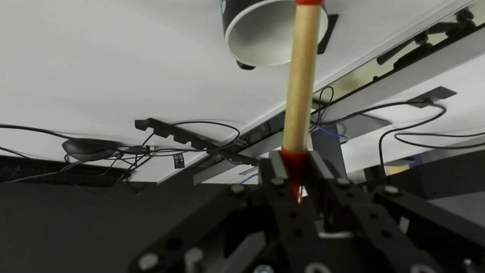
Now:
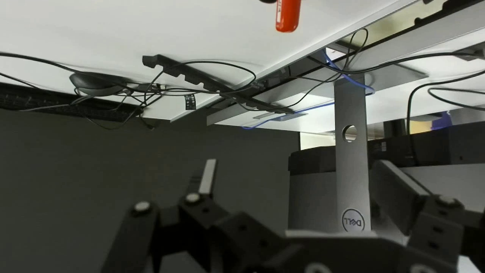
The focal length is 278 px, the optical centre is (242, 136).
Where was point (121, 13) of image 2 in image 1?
[119, 83]
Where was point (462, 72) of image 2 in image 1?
[419, 118]
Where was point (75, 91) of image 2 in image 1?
[64, 159]
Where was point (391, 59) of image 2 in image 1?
[357, 110]
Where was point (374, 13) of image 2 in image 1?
[334, 73]
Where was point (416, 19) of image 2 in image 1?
[374, 77]
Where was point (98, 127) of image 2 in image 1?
[84, 195]
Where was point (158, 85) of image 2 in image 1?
[147, 146]
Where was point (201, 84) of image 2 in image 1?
[189, 143]
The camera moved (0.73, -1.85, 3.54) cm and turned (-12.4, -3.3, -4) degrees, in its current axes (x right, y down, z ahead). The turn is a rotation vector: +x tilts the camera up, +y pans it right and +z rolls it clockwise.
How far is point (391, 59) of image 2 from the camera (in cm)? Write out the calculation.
Match in image 1: (357, 110)
Lens distortion: small
Corrected for the turn = (357, 110) rotated by (12.4, 3.3, 4) degrees = (386, 55)
Disparity in x = 386 - 391 = -5 px, too small to triangulate
Depth by eye: about 52.1 cm
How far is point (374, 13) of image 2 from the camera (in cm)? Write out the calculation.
Match in image 1: (334, 73)
Lens distortion: small
Corrected for the turn = (334, 73) rotated by (12.4, 3.3, 4) degrees = (367, 11)
Disparity in x = 367 - 374 = -7 px, too small to triangulate
Depth by eye: about 38.3 cm
